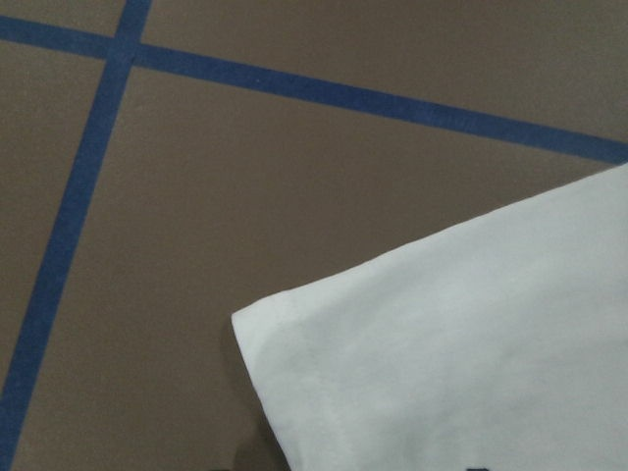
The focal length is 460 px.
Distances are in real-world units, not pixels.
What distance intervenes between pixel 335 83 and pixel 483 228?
79 mm

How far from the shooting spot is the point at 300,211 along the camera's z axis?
168mm

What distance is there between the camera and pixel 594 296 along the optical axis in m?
0.166

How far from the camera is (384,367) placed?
0.157 meters

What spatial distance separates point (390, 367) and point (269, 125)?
99 mm

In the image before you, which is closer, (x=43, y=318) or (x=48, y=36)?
(x=43, y=318)

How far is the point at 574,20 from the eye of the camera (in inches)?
7.47

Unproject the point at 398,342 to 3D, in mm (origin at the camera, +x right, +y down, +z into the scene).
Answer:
(29, 37, 159)

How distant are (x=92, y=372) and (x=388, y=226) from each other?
0.114m

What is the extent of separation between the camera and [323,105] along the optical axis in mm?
177

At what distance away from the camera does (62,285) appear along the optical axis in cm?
15.9

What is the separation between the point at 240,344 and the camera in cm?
15.5

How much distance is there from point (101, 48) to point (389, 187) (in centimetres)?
12.4

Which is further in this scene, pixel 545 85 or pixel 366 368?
pixel 545 85

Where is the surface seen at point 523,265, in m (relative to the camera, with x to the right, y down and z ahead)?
(0.077, 0.010, 0.167)

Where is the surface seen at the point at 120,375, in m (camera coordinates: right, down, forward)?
(-0.066, 0.046, 0.154)

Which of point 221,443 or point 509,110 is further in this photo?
point 509,110

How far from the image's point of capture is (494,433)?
0.155 metres

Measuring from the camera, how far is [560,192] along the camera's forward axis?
0.570 ft

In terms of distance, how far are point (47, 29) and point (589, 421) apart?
248mm
